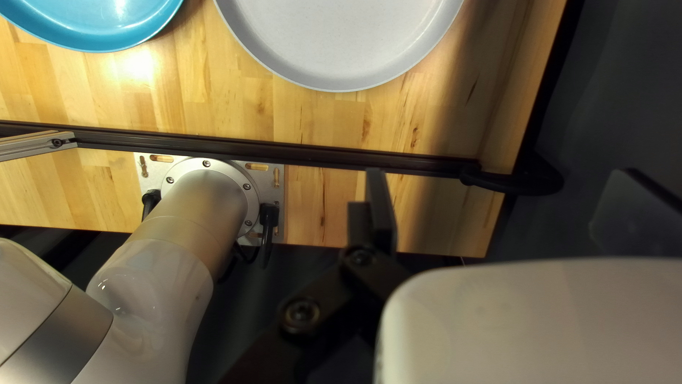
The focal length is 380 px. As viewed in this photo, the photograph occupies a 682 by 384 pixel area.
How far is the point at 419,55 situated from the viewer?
39.1cm

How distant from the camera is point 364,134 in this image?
1.477 feet

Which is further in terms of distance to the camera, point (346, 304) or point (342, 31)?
point (342, 31)

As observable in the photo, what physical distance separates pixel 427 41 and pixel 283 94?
165mm

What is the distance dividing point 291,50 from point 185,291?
26.2 centimetres

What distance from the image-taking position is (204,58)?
16.26 inches

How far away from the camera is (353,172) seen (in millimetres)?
474

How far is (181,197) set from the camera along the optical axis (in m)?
0.397

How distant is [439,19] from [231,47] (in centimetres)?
22.0

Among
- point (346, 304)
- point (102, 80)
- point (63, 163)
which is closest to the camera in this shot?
point (346, 304)

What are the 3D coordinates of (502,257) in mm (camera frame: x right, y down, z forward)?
(245, 101, 562)

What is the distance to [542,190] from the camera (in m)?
0.438

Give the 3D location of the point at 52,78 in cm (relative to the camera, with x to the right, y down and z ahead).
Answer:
(-32.5, -12.7, 42.9)

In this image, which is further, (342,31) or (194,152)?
(194,152)

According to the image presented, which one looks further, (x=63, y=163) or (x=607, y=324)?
(x=63, y=163)

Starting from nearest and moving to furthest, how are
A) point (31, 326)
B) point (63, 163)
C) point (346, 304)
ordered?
point (346, 304) → point (31, 326) → point (63, 163)

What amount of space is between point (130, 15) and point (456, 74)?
0.349 meters

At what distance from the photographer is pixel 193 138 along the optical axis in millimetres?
456

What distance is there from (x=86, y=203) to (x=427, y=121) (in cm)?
46.1

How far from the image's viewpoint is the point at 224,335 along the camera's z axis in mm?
579

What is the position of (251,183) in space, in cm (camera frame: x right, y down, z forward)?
(-11.0, -0.8, 48.0)

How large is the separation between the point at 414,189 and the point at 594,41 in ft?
0.833

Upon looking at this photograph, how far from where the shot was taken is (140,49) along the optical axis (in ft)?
1.349
